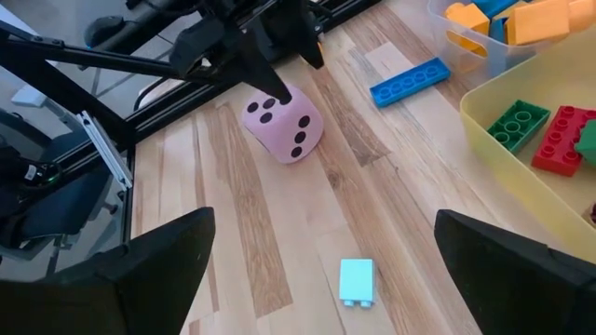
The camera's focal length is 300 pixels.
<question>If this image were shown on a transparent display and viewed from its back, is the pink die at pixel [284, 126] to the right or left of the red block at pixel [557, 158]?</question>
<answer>right</answer>
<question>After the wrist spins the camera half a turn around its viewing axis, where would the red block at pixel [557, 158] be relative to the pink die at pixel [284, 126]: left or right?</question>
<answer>left</answer>
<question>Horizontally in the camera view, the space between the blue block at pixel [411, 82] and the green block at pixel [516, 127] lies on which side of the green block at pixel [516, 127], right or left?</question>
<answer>left</answer>
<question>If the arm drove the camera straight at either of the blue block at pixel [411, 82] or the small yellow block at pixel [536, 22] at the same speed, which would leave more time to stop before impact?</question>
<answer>the blue block</answer>
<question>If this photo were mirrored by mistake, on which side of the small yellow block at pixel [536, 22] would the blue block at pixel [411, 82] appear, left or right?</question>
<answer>right</answer>
